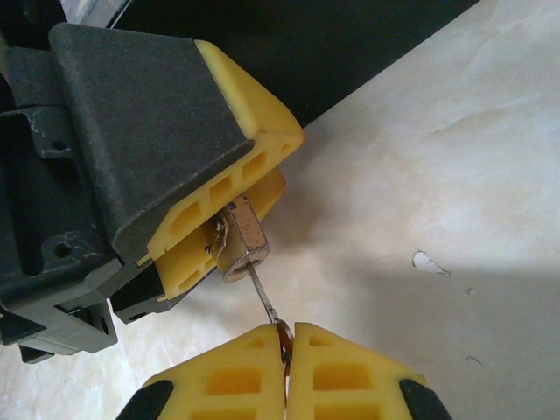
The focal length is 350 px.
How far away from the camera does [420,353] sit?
0.317 ft

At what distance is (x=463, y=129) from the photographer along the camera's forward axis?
0.11m

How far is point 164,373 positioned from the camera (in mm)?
68

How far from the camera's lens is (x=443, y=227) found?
4.08 inches

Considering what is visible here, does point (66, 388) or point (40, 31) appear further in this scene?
point (66, 388)

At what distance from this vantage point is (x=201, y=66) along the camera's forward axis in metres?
0.09

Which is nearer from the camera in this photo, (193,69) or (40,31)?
(193,69)

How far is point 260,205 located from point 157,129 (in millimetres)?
56

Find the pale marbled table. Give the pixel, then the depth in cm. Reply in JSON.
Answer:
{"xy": [455, 192], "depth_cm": 10.5}

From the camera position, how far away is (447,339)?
93 mm

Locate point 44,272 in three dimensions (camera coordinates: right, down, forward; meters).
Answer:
(-0.044, 0.011, 0.063)

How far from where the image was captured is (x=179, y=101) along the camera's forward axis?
81 mm

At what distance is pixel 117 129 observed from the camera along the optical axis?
73 millimetres

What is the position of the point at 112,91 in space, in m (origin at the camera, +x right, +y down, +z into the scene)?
(-0.038, -0.028, 0.077)

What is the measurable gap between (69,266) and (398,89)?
0.12m

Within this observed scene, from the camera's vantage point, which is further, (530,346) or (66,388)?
(66,388)

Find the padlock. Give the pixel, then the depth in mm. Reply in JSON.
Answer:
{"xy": [245, 238], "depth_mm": 99}

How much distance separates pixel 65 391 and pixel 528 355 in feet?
0.91

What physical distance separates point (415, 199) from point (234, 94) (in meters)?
0.07

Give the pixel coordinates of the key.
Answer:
(262, 297)
